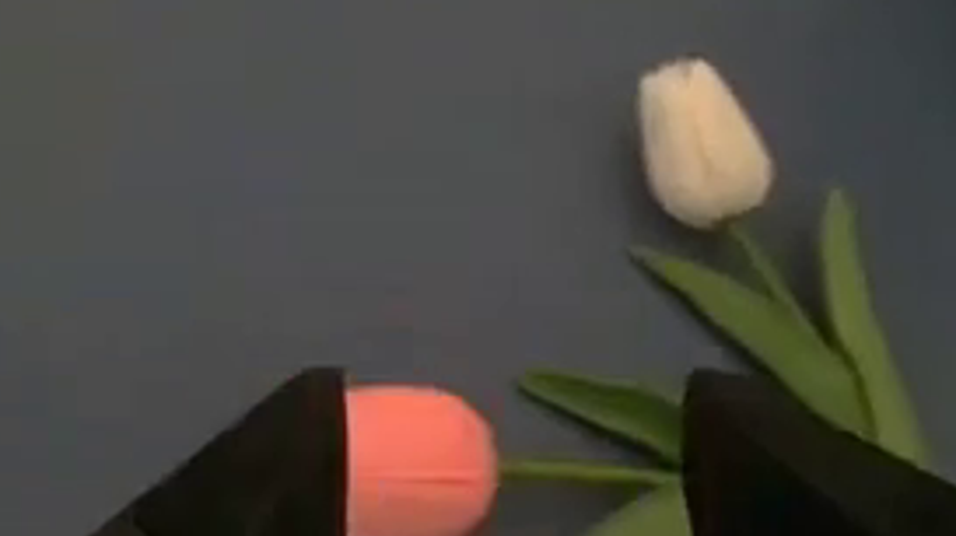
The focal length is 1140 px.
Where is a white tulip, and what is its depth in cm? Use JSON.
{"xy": [702, 141], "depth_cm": 30.0}
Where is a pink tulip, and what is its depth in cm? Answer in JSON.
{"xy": [414, 471], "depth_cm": 23.7}
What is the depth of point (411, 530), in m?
0.24
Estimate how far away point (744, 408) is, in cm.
9.5
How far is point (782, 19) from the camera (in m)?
0.37
